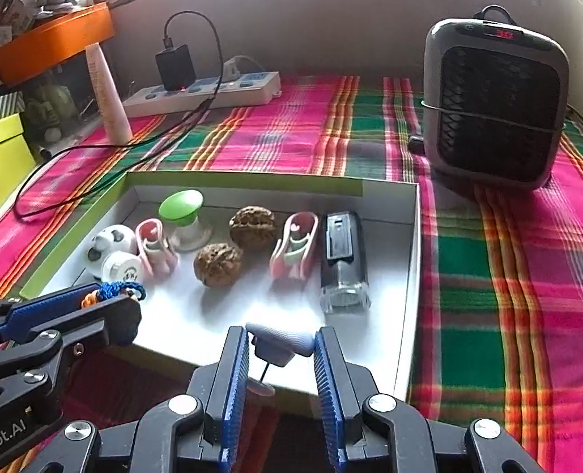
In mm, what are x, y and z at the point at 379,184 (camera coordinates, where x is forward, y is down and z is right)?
(222, -34, 57)

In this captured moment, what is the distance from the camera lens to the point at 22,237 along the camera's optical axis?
0.300 metres

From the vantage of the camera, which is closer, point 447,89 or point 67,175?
point 447,89

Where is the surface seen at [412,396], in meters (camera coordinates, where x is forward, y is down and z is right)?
(0.150, 0.078, 0.060)

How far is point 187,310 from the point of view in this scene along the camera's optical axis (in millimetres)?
205

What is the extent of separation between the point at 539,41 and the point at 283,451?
303 millimetres

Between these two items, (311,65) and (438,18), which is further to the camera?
(311,65)

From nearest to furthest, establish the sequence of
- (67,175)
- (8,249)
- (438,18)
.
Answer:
(8,249), (67,175), (438,18)

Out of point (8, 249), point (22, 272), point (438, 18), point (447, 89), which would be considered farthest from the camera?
point (438, 18)

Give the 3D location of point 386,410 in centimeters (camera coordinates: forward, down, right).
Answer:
(7.5, 4.2, 2.3)

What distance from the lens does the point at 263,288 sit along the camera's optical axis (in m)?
0.212

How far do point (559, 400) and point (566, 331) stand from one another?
0.047 m

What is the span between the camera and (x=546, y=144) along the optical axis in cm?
20.6

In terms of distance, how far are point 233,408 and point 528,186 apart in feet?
0.907

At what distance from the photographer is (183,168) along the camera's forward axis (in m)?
0.338

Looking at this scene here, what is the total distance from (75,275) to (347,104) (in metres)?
0.355

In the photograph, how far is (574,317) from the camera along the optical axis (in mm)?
161

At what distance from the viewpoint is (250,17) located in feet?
1.672

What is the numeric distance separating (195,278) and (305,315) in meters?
0.080

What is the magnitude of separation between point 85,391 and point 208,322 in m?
0.090

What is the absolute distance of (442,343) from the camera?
16.9 cm

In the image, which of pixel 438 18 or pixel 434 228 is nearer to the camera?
pixel 434 228

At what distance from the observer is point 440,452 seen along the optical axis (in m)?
0.063
